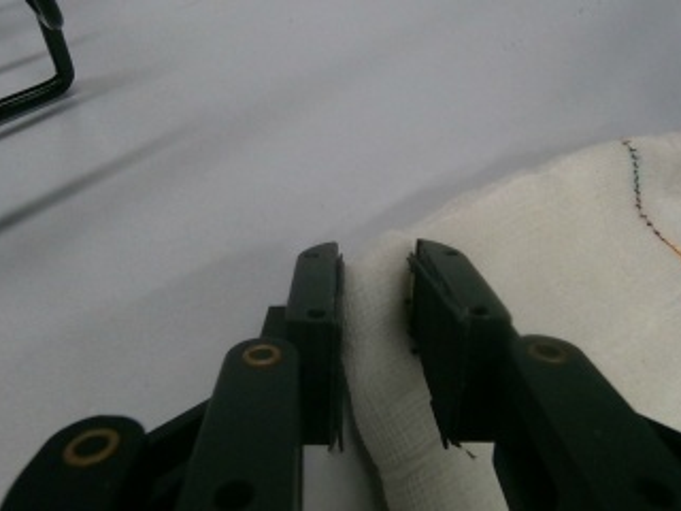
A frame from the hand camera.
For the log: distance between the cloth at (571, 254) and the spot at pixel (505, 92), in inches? The estimated distance from the spot at pixel (505, 92) to the cloth at (571, 254) is 3.1 inches.
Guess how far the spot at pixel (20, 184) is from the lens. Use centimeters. From the lens, the spot at pixel (20, 184) is about 10.7 centimeters away.
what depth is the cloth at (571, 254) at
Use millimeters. The estimated depth of the cloth at (571, 254) from the camera is 109 millimeters.
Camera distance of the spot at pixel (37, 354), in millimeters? Seen from the camera, the spot at pixel (37, 354) lies at a depth of 95 millimeters.
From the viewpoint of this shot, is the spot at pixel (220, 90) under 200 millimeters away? Yes
